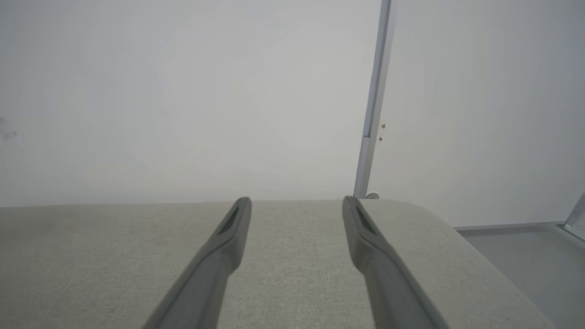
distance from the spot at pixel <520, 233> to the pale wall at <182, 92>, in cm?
about 136.7 cm
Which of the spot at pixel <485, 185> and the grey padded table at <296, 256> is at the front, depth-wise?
the grey padded table at <296, 256>
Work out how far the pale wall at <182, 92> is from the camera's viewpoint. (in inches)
about 20.3 in
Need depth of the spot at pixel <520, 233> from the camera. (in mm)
about 932 mm
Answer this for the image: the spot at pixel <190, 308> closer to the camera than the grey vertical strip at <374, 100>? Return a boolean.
true
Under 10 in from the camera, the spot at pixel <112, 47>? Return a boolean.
false
